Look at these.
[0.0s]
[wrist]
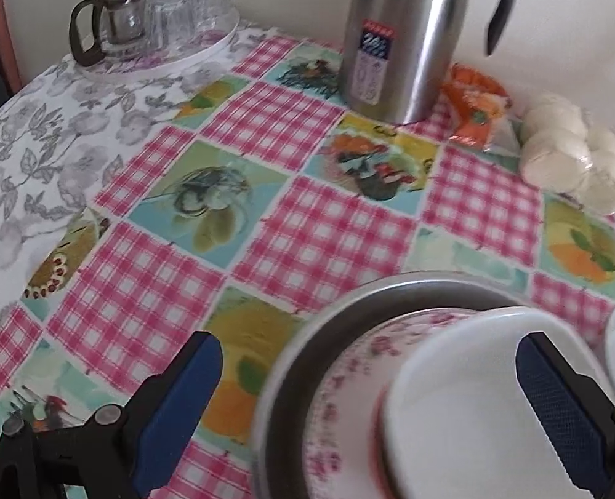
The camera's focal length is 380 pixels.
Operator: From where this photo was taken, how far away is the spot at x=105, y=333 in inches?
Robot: 10.6 inches
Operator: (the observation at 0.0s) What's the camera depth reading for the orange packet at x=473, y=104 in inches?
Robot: 14.9 inches
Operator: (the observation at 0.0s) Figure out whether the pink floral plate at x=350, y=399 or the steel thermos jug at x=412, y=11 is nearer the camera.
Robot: The pink floral plate
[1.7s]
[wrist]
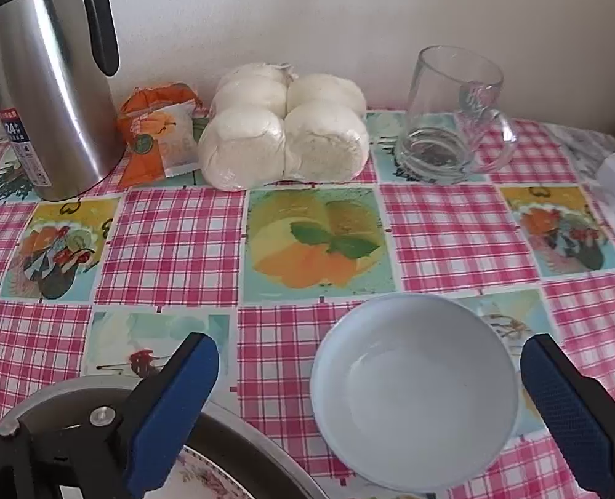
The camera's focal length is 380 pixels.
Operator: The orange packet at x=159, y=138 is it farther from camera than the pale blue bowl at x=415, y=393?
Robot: Yep
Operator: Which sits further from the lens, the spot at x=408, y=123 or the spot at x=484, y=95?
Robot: The spot at x=408, y=123
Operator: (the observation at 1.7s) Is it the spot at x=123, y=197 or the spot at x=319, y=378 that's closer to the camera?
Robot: The spot at x=319, y=378
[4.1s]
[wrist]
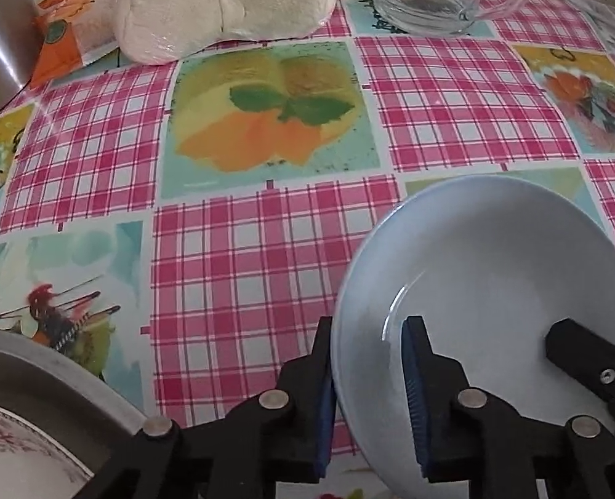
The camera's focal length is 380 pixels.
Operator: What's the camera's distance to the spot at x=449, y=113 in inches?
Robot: 7.7 inches
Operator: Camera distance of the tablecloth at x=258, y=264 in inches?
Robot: 6.6 inches
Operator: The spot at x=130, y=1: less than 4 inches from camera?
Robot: Nope
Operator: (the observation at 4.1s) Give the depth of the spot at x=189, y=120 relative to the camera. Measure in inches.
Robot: 8.0 inches
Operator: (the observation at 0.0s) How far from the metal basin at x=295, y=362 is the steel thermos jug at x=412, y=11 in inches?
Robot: 12.9 inches
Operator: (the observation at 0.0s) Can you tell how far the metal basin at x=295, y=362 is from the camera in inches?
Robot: 8.1 inches
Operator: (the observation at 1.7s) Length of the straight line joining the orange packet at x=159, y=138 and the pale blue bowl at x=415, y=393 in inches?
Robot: 12.0 inches
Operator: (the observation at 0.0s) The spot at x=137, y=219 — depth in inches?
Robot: 12.9 inches
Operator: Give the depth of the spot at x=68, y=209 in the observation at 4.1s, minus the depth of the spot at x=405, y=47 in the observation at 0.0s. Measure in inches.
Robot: -5.9 inches
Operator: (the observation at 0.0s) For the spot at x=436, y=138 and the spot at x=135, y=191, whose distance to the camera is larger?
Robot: The spot at x=436, y=138
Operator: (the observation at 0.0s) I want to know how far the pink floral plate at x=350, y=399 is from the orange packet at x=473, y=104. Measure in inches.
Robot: 13.6 inches
